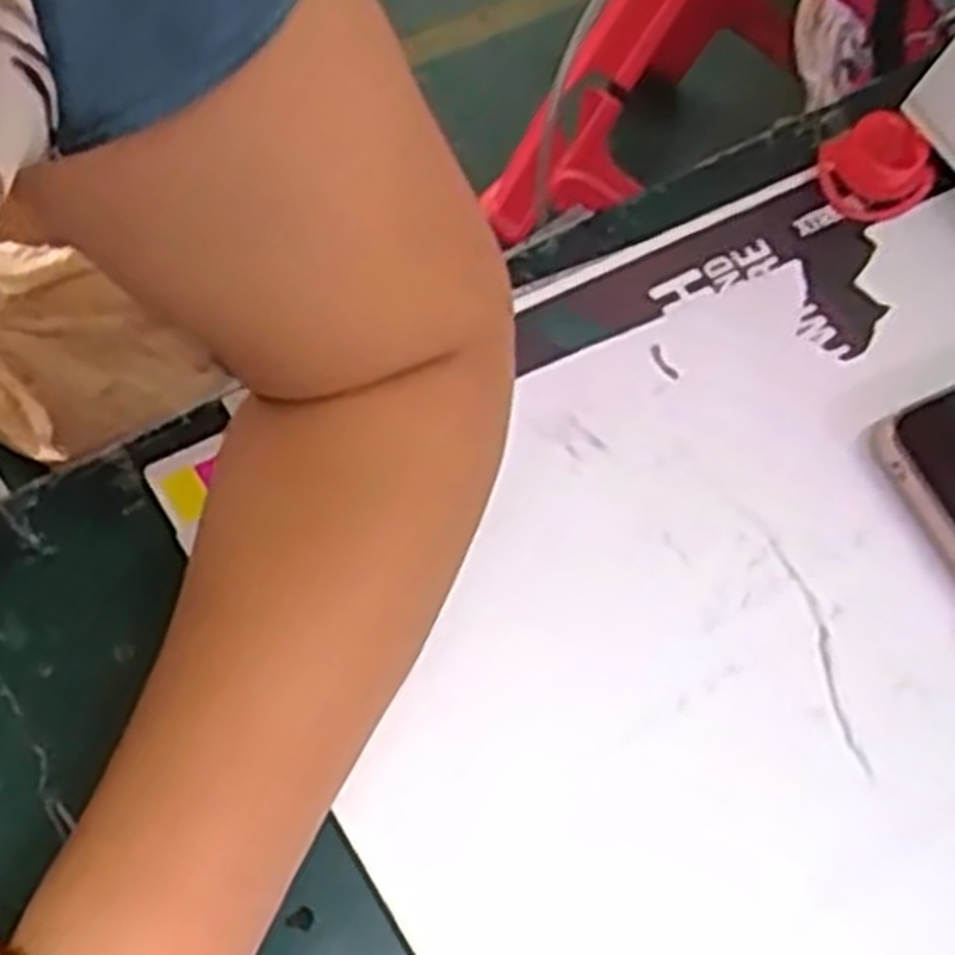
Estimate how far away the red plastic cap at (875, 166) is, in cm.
48.9
